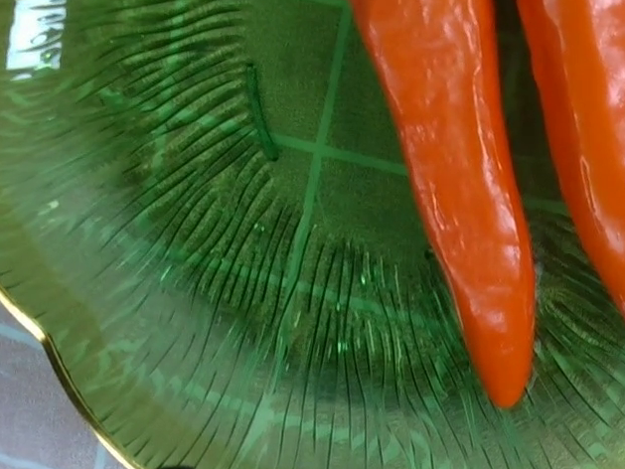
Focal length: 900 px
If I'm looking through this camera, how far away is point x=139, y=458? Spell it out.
two hundred thirty-five millimetres
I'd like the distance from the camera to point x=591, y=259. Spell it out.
two hundred ten millimetres
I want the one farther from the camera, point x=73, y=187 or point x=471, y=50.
point x=73, y=187
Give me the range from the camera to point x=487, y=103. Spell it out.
two hundred six millimetres
